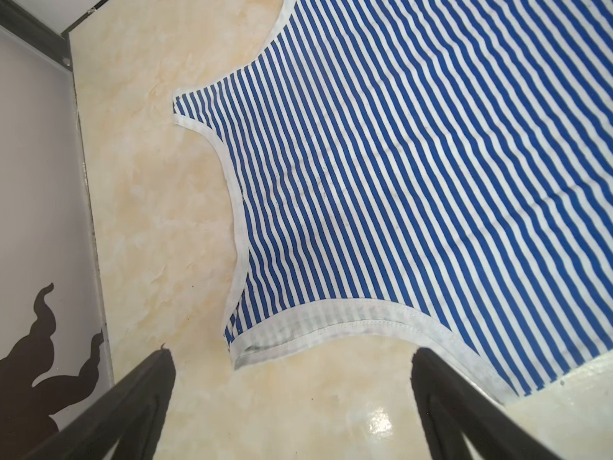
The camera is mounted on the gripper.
Prompt: How much larger is the depth of the spot at pixel (51, 340) than that of the spot at pixel (376, 397)? Answer in centimeters. Just the number.
Response: 7.5

Prompt: At what distance from the camera does the spot at pixel (299, 308) appear? Answer in centimeters. Just the number.
Response: 23.7

Prompt: How far off is the spot at pixel (456, 269) from whoever took this picture? Answer in centimeters. Just the number.
Response: 21.0

Prompt: From the viewpoint of this shot, is the spot at pixel (555, 413) under 8cm away? Yes or no?
Response: no

Prompt: What is the distance between the camera and the spot at pixel (544, 162)? Answer in centimeters. Just the number.
Response: 20.5

